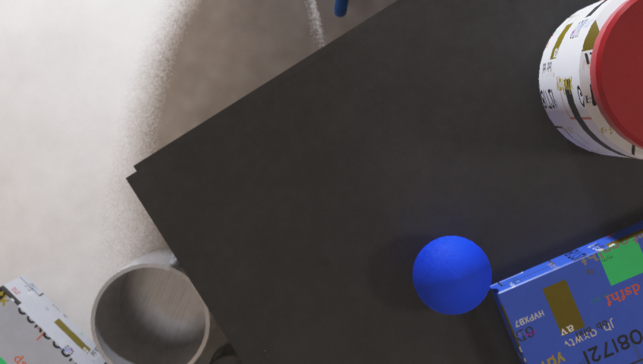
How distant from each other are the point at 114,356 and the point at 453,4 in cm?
38.3

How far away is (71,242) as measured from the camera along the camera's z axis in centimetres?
92.6

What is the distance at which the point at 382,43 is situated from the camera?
2.073 ft

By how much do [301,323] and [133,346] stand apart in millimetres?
295

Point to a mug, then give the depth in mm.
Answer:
(151,314), 925 mm

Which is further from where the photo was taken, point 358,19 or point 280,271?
point 358,19

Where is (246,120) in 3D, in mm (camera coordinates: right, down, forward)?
(-42, -34, 635)

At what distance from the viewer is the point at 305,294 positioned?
64.0 centimetres

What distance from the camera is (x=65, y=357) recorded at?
0.86 meters

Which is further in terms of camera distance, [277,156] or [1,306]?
[1,306]

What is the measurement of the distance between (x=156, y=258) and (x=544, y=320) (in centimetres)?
34.2

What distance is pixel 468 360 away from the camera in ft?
2.10

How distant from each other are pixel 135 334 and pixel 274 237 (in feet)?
1.07

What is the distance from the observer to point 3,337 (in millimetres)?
860

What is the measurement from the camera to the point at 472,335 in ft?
2.10

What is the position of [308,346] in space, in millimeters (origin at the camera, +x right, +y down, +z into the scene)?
(-7, 93, 641)

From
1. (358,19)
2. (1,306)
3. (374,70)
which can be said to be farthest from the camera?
(358,19)

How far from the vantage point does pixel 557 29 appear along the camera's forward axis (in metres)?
0.62
